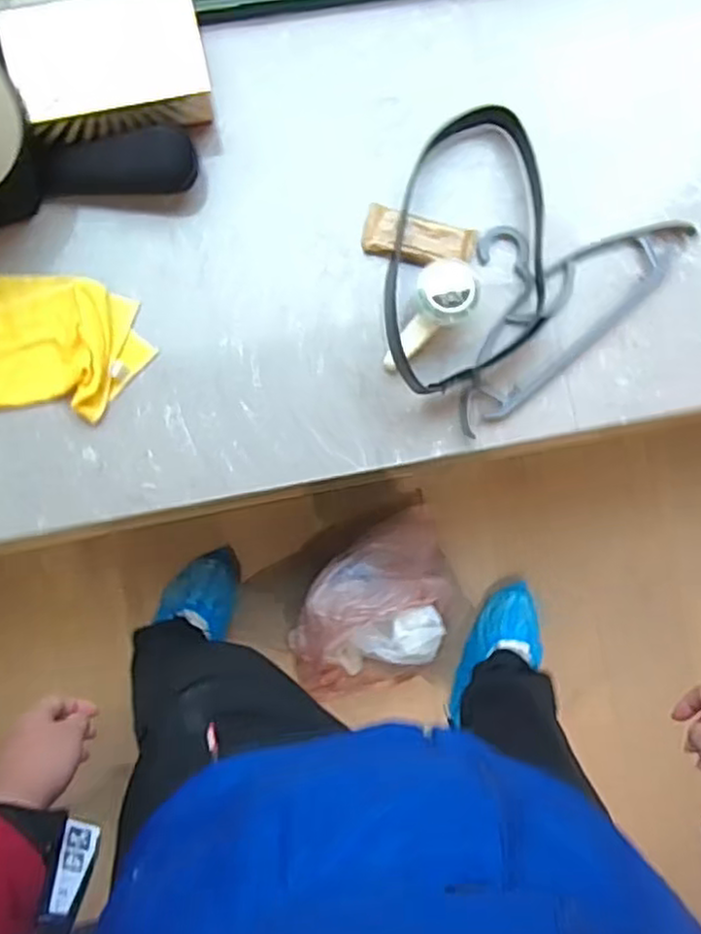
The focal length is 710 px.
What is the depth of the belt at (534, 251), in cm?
88.0
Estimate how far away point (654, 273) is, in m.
0.882
